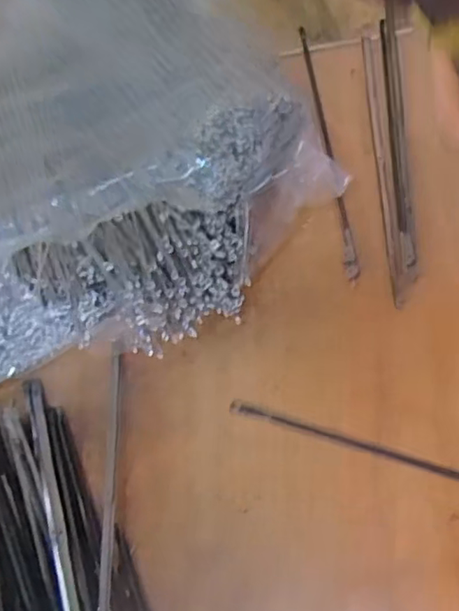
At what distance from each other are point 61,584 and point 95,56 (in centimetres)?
25.8

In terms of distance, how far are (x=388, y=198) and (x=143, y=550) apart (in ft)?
0.719

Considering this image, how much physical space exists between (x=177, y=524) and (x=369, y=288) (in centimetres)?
15.2

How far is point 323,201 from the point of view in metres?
0.303

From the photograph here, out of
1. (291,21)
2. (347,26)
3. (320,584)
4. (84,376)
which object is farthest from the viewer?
(291,21)

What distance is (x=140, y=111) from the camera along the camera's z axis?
302 mm

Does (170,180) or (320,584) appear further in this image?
(170,180)

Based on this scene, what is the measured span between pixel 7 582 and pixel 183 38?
270mm

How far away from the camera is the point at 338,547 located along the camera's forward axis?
22.9 cm

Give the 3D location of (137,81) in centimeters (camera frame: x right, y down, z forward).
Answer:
(-3.9, -10.0, 31.0)

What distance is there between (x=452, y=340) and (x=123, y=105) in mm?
196

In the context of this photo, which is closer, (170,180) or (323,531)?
(323,531)

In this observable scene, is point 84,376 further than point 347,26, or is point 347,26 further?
point 347,26

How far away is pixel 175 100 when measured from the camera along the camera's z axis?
293 millimetres

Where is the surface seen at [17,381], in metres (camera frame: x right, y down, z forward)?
(-0.113, 0.047, 0.327)

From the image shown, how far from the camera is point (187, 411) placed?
0.286 metres

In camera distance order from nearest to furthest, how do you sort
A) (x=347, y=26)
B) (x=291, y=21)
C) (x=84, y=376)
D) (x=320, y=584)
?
(x=320, y=584)
(x=84, y=376)
(x=347, y=26)
(x=291, y=21)

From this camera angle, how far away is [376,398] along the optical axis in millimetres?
261

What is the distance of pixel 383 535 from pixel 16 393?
213 millimetres

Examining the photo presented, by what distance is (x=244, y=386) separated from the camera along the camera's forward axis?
0.283 meters

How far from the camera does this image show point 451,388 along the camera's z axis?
25.3 centimetres

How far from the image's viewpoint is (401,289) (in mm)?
281

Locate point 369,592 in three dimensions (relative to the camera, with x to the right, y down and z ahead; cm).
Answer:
(6.2, 12.9, 21.9)
